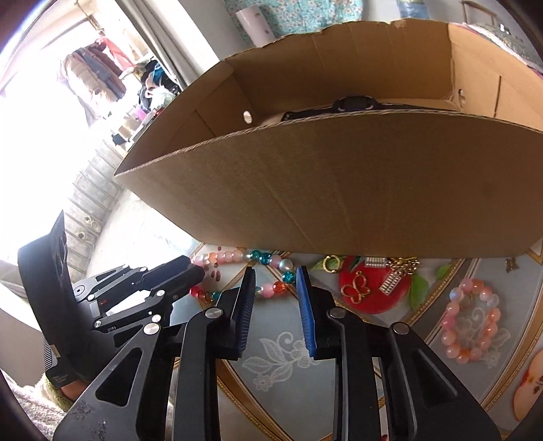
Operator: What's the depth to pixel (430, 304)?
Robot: 7.8 cm
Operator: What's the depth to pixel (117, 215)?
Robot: 146.0 cm
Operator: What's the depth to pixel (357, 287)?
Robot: 9.9 cm
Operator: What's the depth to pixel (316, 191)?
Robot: 7.2 cm
